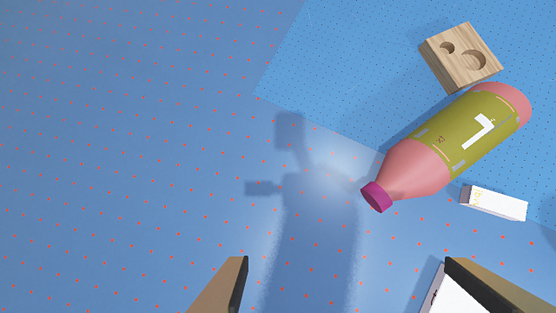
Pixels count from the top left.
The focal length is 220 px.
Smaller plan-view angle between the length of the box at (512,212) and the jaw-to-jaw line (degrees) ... 20°
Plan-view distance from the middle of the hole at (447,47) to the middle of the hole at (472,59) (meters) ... 0.03 meters
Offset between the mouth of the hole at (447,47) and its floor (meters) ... 0.01 meters
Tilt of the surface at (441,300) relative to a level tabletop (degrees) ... 1°
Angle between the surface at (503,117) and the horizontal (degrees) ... 15°
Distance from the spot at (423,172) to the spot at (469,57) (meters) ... 0.18 meters
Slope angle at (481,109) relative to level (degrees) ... 18°
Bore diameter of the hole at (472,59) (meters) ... 0.03 meters
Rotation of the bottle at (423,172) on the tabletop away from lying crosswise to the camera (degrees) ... 36°
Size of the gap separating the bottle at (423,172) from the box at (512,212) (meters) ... 0.02 meters
